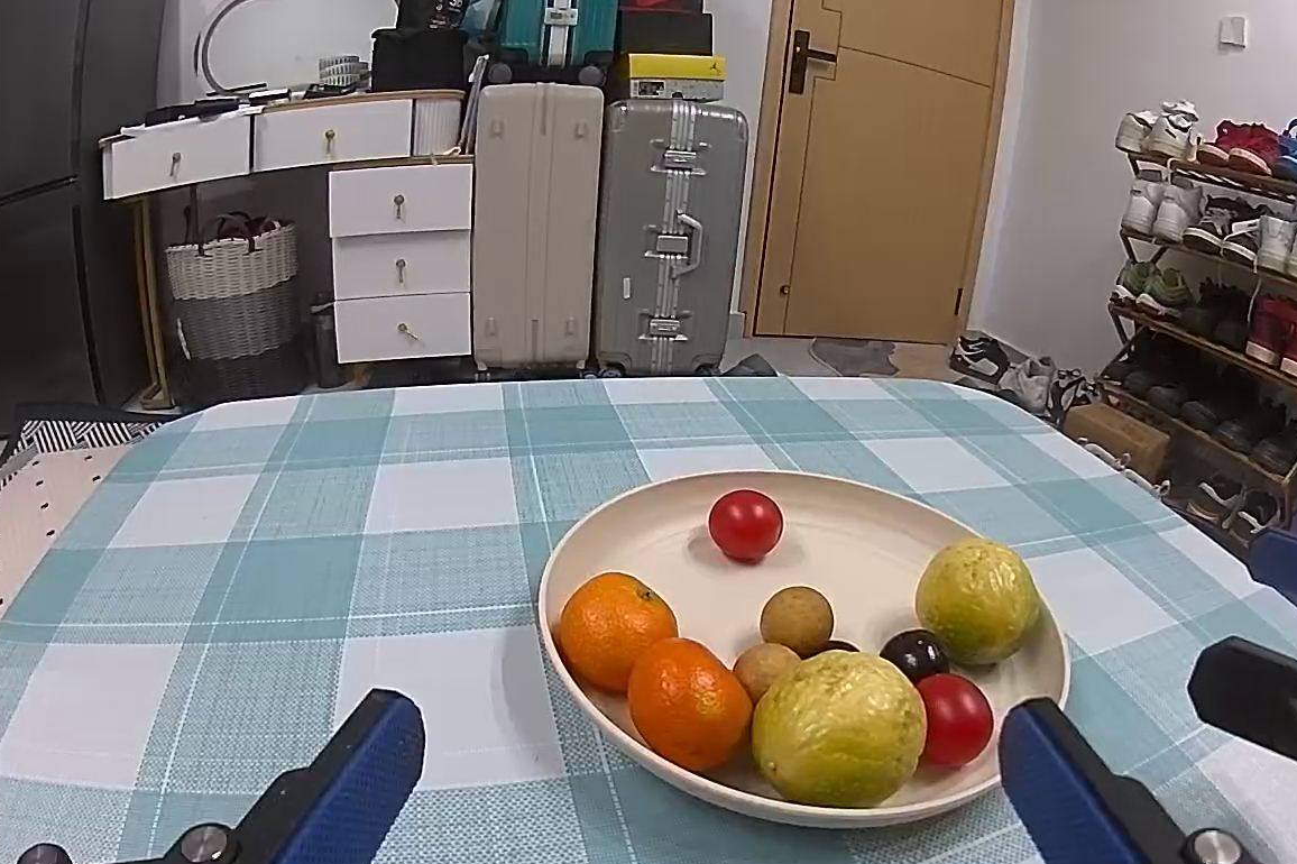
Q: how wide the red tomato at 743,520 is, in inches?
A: 1.4
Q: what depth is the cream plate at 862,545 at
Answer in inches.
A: 14.7
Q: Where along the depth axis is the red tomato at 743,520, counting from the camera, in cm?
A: 33.6
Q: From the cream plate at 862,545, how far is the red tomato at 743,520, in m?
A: 0.078
